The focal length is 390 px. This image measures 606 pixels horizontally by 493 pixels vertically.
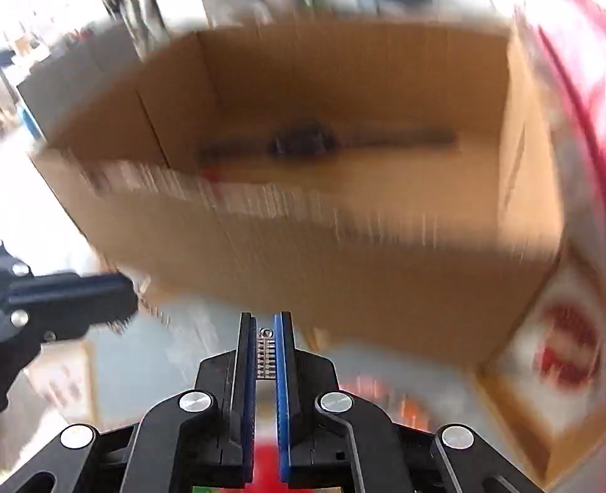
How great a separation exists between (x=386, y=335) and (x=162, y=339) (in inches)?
5.81

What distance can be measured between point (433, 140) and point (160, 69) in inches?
10.04

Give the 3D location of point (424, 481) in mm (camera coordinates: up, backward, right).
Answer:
(-47, -65, 25)

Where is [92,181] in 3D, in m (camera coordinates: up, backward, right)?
(0.036, -0.193, -0.118)

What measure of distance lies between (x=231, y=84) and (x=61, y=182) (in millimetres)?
221

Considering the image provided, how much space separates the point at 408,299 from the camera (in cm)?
16.6

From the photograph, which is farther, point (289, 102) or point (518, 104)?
point (289, 102)

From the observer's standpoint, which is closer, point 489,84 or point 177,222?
point 177,222

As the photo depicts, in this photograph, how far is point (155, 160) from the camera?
1.061ft

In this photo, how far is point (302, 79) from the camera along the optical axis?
34.3 cm

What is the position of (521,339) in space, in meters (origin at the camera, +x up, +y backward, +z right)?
(-0.057, -0.207, 0.135)

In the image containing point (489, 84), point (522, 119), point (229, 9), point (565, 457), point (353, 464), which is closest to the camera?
point (353, 464)

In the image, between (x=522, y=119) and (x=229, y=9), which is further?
(x=229, y=9)

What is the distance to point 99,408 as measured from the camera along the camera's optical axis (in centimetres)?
21.5

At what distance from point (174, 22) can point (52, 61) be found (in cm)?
76.7

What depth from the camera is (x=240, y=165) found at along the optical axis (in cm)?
35.2

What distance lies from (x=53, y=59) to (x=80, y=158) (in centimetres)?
145.0

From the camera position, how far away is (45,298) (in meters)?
0.125

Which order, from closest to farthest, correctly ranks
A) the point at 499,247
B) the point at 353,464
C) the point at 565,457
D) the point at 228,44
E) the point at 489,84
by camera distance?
the point at 353,464, the point at 499,247, the point at 565,457, the point at 489,84, the point at 228,44

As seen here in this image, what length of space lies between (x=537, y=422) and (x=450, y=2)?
7.230 feet

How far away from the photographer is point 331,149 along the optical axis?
0.338m

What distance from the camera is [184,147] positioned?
0.356 m

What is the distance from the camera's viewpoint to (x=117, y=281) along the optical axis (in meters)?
0.152
